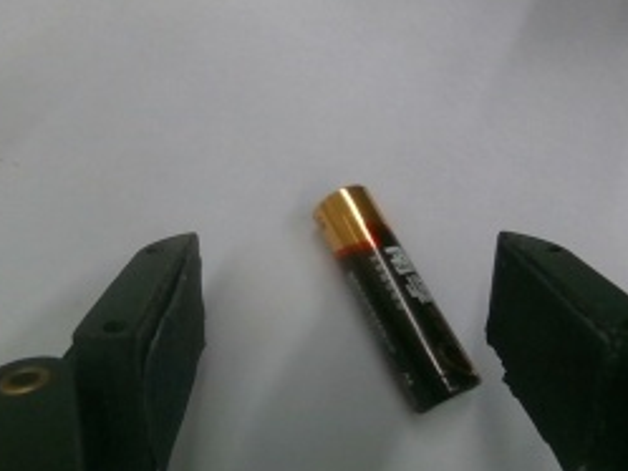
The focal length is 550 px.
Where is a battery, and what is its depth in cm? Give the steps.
Position in the image: (392, 298)
Edges: (338, 193), (447, 400)
Span in pixels = sqrt((447 - 338)**2 + (400 - 193)**2) = 234 px
True span ~ 4.9 cm
Distance = focal length * true span / span in pixels = 550 * 4.9 / 234 = 11.5 cm
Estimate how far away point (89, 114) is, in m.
0.138
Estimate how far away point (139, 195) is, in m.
0.129
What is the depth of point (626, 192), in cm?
15.7
